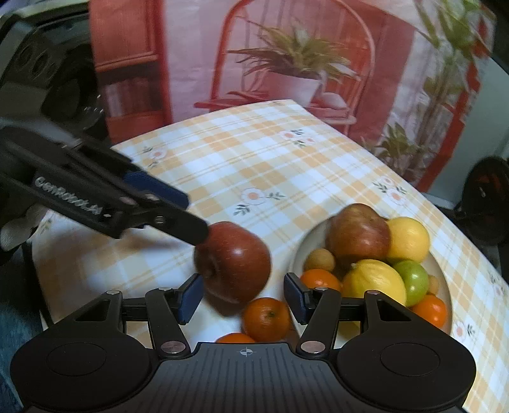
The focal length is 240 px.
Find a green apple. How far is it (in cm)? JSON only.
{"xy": [414, 275], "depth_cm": 17.4}
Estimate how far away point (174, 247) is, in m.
0.24
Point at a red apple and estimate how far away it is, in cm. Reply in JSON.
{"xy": [232, 260], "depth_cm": 17.0}
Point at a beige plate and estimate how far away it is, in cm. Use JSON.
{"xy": [313, 240], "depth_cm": 22.8}
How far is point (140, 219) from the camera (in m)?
0.12
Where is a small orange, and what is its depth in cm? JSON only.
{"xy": [266, 317], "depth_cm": 16.6}
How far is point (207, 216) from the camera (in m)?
0.27
